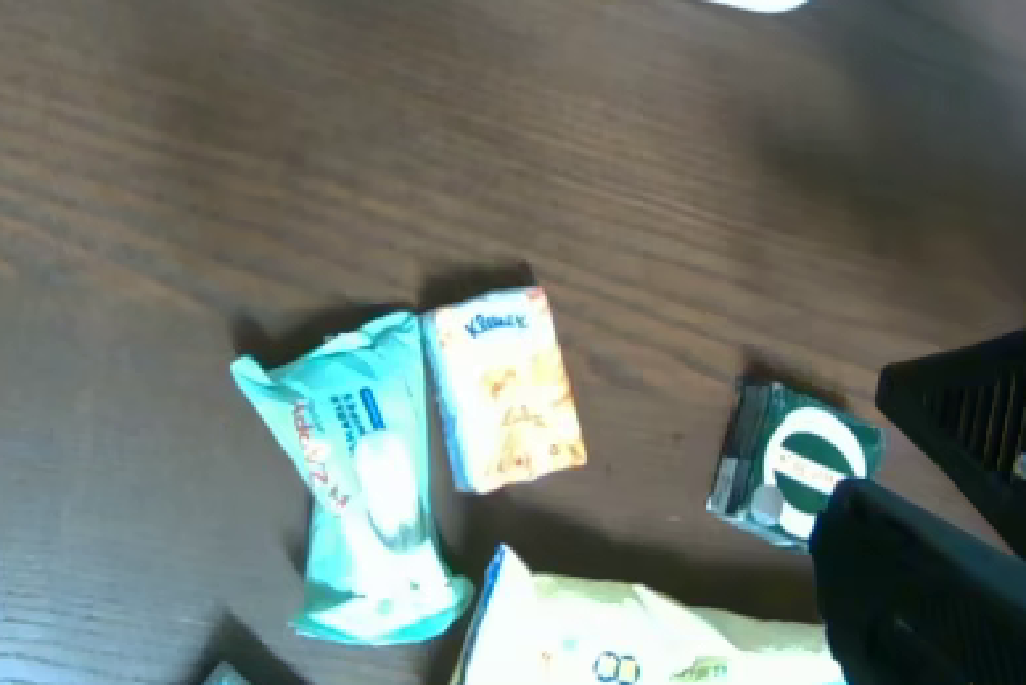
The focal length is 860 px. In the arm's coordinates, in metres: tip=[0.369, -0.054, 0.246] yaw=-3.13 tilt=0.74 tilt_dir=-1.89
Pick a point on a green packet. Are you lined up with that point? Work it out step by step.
Green packet: at (339, 400)
Where the gripper would land if it went straight down: (202, 460)
Offset right in the image ≈ 0.045 m
Offset up in the image ≈ 0.022 m
Image right, in the arm's axes = (cos(yaw), sin(yaw)) = (cos(-3.13), sin(-3.13)) = (-1.000, -0.012)
Image up, in the arm's axes = (-sin(yaw), cos(yaw)) = (0.012, -1.000)
Move = offset right × image right + offset up × image up = 0.045 × (-1.000, -0.012) + 0.022 × (0.012, -1.000) = (-0.045, -0.023) m
New position = tip + move = (0.369, -0.054) + (-0.045, -0.023) = (0.324, -0.077) m
Length of the move = √((-0.045)² + (-0.023)²) = 0.051 m
Lined up (within 0.02 m)? 0.051 ≥ 0.02, so no
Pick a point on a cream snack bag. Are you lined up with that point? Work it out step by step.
Cream snack bag: at (503, 384)
Where the gripper would land if it went straight down: (202, 460)
Offset right in the image ≈ 0.110 m
Offset up in the image ≈ 0.030 m
Image right, in the arm's axes = (cos(yaw), sin(yaw)) = (cos(-3.13), sin(-3.13)) = (-1.000, -0.012)
Image up, in the arm's axes = (-sin(yaw), cos(yaw)) = (0.012, -1.000)
Move = offset right × image right + offset up × image up = 0.110 × (-1.000, -0.012) + 0.030 × (0.012, -1.000) = (-0.110, -0.031) m
New position = tip + move = (0.369, -0.054) + (-0.110, -0.031) = (0.259, -0.085) m
Length of the move = √((-0.110)² + (-0.031)²) = 0.114 m
Lined up (within 0.02 m)? 0.114 ≥ 0.02, so no
